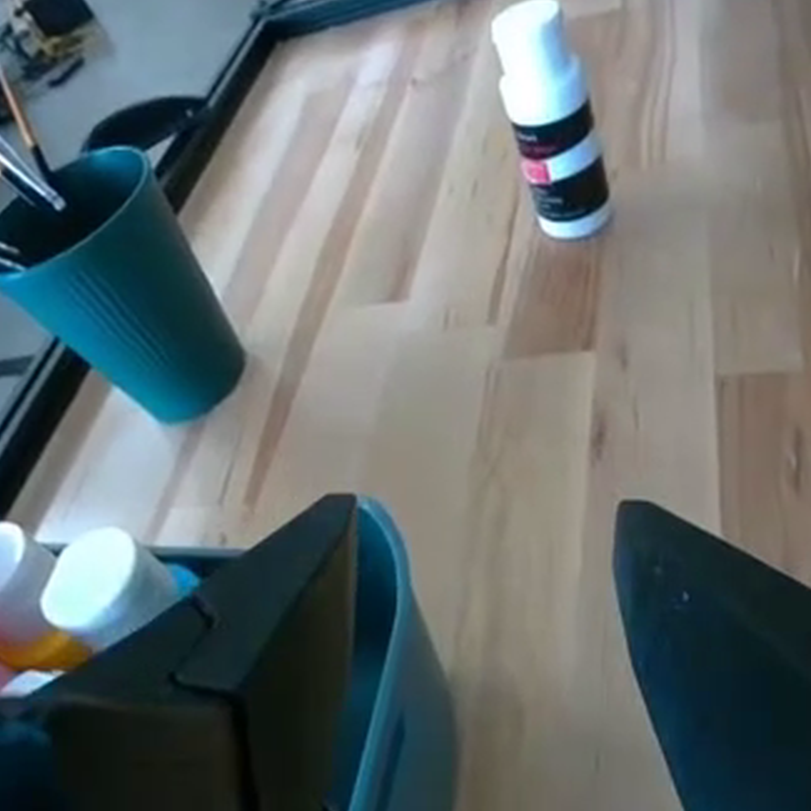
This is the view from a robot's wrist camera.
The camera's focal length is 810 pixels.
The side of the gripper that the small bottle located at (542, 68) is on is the right.
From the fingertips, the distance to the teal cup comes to 10.0 inches.
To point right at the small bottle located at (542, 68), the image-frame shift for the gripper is up.
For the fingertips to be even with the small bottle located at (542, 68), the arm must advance 9.4 inches.
